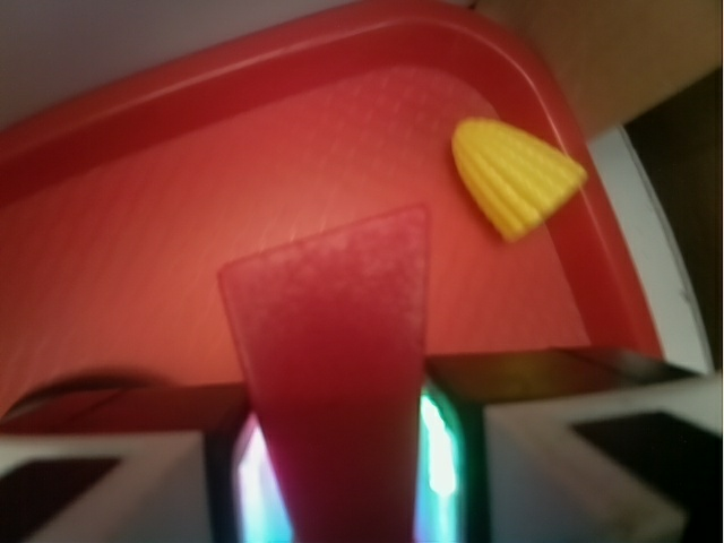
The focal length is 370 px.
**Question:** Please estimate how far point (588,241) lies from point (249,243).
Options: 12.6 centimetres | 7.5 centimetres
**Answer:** 12.6 centimetres

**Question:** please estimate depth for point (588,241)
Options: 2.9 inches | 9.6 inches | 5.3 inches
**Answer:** 5.3 inches

